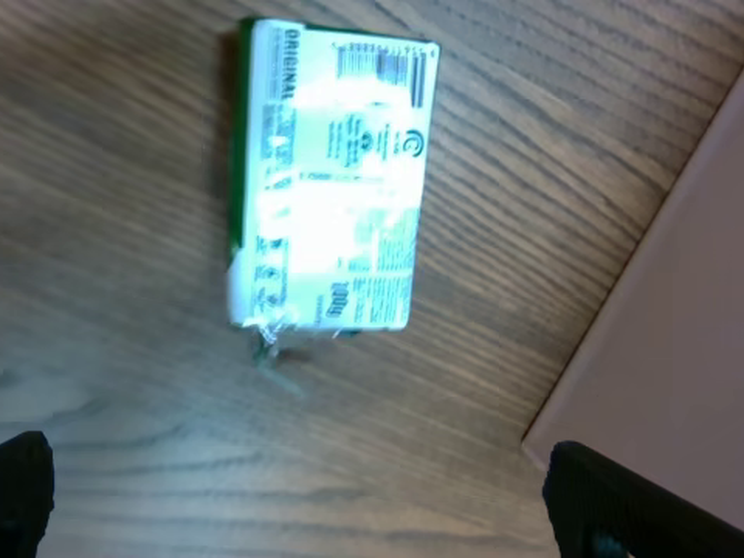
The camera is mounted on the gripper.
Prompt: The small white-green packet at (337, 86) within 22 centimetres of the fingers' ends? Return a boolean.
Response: True

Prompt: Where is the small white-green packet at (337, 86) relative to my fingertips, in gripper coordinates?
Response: 1.0 centimetres to the right / 6.0 centimetres up / 7.2 centimetres forward

